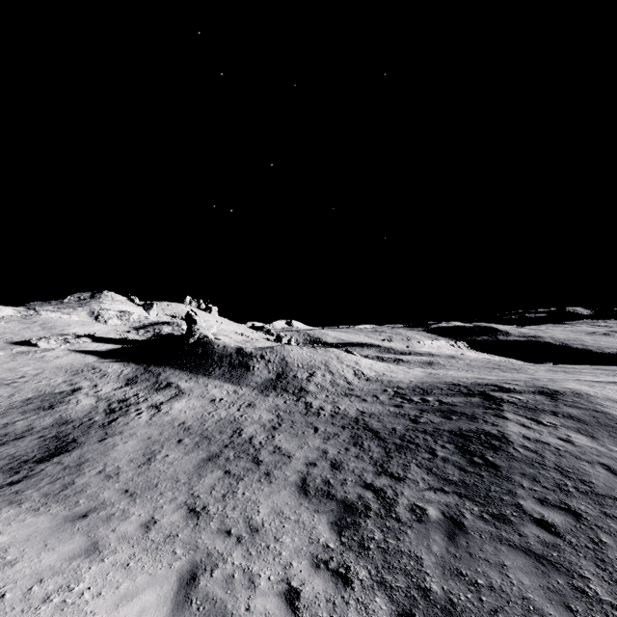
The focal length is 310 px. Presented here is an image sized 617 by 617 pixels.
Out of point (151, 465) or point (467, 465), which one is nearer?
point (467, 465)

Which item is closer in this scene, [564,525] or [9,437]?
[564,525]

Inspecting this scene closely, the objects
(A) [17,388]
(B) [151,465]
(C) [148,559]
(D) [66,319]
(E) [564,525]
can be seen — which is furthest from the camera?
(D) [66,319]

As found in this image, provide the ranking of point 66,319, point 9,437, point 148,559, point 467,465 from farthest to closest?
point 66,319 → point 9,437 → point 467,465 → point 148,559

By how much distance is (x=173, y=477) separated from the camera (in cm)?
1000

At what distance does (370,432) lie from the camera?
13594mm

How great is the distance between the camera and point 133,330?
142 ft

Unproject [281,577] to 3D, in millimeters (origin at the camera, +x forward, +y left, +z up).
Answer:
(5859, 522, -5118)

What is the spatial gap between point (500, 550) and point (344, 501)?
359 cm

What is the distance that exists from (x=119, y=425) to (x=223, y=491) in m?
9.53

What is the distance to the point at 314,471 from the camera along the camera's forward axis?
10.1 m

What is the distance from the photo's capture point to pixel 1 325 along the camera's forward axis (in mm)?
34500

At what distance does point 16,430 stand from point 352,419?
1631cm

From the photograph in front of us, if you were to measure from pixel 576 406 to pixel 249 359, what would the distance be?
2292 cm

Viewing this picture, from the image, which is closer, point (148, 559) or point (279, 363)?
point (148, 559)

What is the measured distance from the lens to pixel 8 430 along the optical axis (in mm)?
14844

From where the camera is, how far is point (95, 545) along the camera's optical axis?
6703 mm

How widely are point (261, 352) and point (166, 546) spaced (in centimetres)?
2338

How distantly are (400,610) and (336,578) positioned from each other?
1.20 m

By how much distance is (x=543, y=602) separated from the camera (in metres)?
5.20

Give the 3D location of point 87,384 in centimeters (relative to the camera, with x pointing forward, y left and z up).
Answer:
(2327, 1669, -571)

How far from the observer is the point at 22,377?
2302 centimetres

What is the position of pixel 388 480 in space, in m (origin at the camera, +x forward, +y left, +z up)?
(9.33, -2.40, -5.20)
